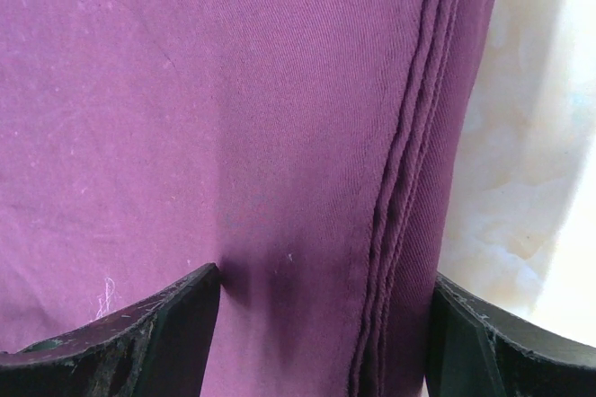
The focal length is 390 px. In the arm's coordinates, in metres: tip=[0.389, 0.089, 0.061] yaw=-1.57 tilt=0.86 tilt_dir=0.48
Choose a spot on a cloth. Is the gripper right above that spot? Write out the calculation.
Cloth: at (179, 135)
Going straight down, the gripper lands at: (313, 271)
Gap right in the image ≈ -0.068 m
Gap up in the image ≈ 0.053 m
Image right, in the arm's axes = (cos(yaw), sin(yaw)) = (cos(-1.57), sin(-1.57)) = (0.001, -1.000)
Image up, in the arm's axes = (-sin(yaw), cos(yaw)) = (1.000, 0.001)
Move = gap right * image right + gap up * image up = -0.068 * (0.001, -1.000) + 0.053 * (1.000, 0.001) = (0.053, 0.068) m
Target = tip + move = (0.389, 0.089) + (0.053, 0.068) = (0.442, 0.157) m
Length of the move = sqrt(0.053^2 + 0.068^2) = 0.086 m
Lined up (within 0.02 m)? 0.086 >= 0.02, so no
